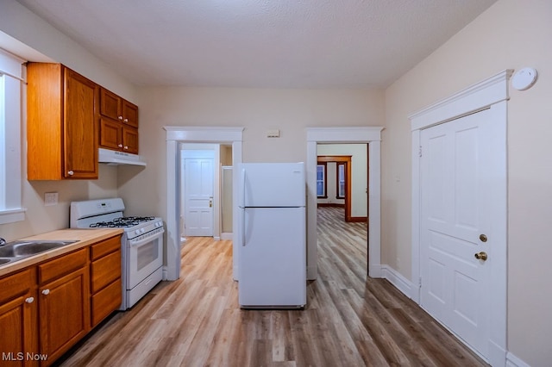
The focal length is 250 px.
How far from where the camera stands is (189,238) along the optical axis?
5918mm

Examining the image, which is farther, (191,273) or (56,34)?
(191,273)

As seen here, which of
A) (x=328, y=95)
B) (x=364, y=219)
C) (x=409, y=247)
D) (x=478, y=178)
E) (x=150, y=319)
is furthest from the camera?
(x=364, y=219)

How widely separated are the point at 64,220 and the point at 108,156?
0.77 meters

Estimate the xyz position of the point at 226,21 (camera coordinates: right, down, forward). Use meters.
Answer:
(-0.41, -1.33, 2.06)

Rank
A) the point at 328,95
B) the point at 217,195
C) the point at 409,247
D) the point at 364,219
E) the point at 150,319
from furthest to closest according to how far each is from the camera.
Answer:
the point at 364,219, the point at 217,195, the point at 328,95, the point at 409,247, the point at 150,319

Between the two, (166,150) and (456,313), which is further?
(166,150)

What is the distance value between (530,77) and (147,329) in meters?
3.56

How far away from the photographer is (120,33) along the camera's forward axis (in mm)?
2240

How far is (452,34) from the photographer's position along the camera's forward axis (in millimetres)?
2244

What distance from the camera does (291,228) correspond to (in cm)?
272

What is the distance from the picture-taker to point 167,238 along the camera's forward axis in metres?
3.50

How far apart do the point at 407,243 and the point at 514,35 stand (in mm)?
2216

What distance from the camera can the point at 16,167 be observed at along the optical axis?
208 centimetres

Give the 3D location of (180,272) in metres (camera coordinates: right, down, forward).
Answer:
(-1.43, 1.34, 3.77)

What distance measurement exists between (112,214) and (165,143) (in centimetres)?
113

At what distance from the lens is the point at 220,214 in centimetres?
586

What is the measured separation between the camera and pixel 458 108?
219cm

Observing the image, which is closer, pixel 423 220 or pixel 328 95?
pixel 423 220

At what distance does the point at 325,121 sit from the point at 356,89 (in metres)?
0.63

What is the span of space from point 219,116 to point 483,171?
9.88 ft

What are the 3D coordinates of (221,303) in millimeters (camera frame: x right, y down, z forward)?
(-627, 1378, 2873)

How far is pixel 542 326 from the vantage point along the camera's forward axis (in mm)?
1537
